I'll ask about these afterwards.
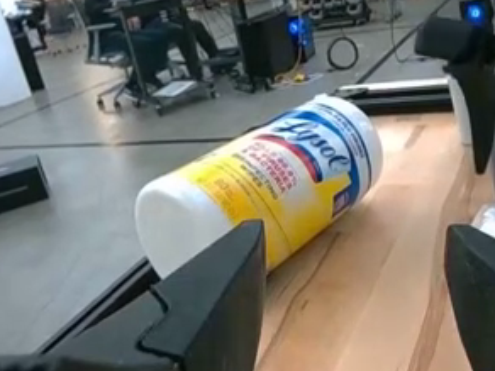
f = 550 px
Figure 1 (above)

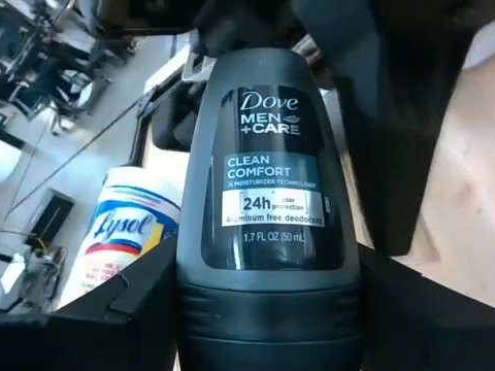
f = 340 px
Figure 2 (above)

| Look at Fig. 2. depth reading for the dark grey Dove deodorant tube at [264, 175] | 0.3ft |
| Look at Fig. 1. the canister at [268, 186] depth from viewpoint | 1.4ft |
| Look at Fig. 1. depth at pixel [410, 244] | 1.5ft |
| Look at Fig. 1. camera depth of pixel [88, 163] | 11.9ft |
